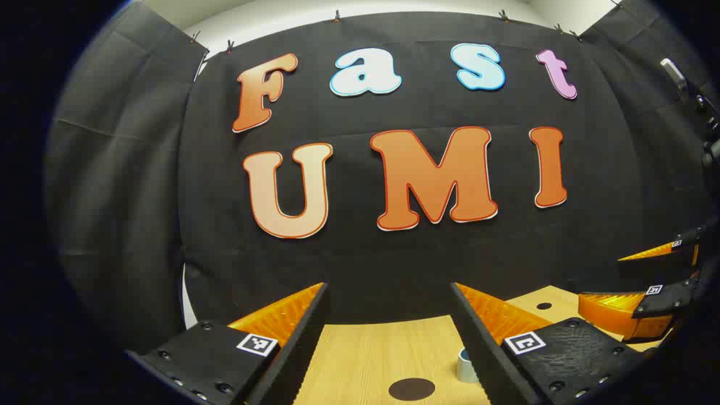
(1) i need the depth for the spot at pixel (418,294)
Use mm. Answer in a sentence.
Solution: In camera coordinates, the spot at pixel (418,294) has a depth of 739 millimetres.
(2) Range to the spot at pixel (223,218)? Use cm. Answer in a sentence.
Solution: The spot at pixel (223,218) sits 79.6 centimetres from the camera.
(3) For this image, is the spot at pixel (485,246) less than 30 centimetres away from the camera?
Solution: no
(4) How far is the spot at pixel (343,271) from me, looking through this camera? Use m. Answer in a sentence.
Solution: Along the camera's viewing axis, the spot at pixel (343,271) is 0.757 metres out.
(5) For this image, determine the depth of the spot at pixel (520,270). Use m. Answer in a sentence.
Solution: The spot at pixel (520,270) sits 0.696 metres from the camera.
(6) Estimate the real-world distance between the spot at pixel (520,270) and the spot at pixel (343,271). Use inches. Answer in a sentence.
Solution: Measured point to point, the spot at pixel (520,270) and the spot at pixel (343,271) are 26.1 inches apart.
